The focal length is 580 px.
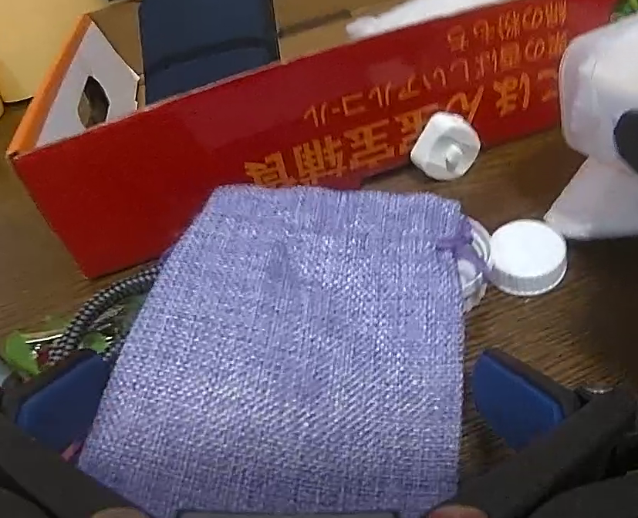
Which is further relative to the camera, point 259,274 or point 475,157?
point 475,157

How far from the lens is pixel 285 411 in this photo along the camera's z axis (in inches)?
5.73

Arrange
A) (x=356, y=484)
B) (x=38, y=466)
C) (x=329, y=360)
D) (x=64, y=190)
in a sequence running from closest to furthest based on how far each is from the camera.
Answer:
(x=38, y=466) → (x=356, y=484) → (x=329, y=360) → (x=64, y=190)

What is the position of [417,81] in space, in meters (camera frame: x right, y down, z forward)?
(0.039, -0.069, 0.217)

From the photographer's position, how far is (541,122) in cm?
24.6

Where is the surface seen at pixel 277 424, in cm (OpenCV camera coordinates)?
(-1.0, 4.2, 14.3)

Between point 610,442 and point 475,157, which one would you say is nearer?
point 610,442

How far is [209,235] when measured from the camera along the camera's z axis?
18.4cm

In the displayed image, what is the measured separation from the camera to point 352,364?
0.157 metres

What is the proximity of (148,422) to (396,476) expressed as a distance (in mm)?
62

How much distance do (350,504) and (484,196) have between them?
142 millimetres

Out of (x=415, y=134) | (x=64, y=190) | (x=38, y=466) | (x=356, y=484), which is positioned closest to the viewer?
(x=38, y=466)

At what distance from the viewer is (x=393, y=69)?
0.691ft

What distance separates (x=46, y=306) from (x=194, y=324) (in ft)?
0.413

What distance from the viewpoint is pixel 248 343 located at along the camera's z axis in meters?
0.158

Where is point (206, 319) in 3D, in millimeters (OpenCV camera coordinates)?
(-32, 17, 160)

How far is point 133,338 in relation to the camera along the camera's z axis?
0.493 ft

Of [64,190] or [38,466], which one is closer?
[38,466]

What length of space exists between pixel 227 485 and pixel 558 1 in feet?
0.700

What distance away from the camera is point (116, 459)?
0.128m

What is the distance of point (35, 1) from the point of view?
16.35 inches

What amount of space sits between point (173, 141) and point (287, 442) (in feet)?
0.405

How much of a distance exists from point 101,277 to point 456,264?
15.8 centimetres
